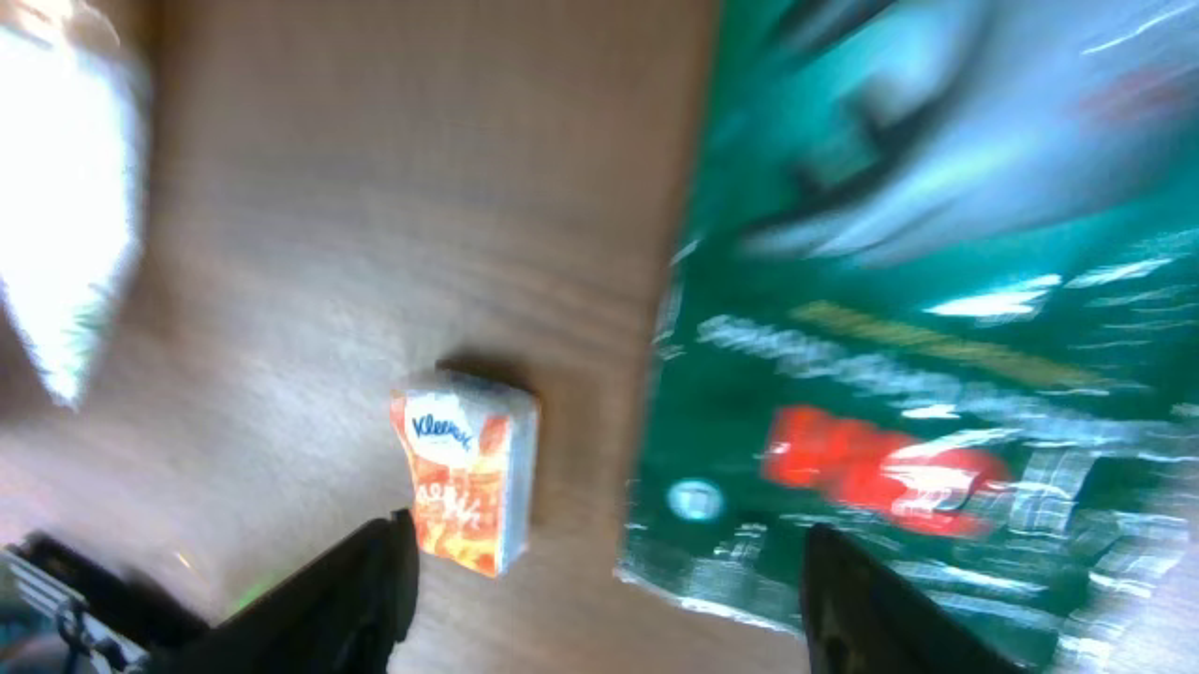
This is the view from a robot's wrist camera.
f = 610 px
the orange packet major axis length ... 8cm
grip width for the orange packet ... 5cm
